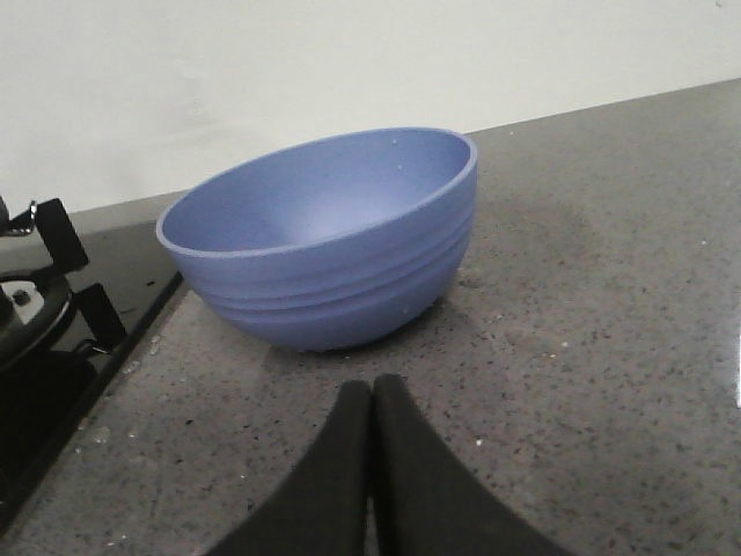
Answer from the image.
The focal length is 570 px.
Query: In which direction and by how much should the end effector translate sideways to align with the light blue bowl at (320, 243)? Reply in plain English.
Result: 0.7 inches to the left, approximately.
Query: How much more forward travel do the fingers need to be level with the light blue bowl? Reply in plain English.
Result: That'd be 3.6 inches.
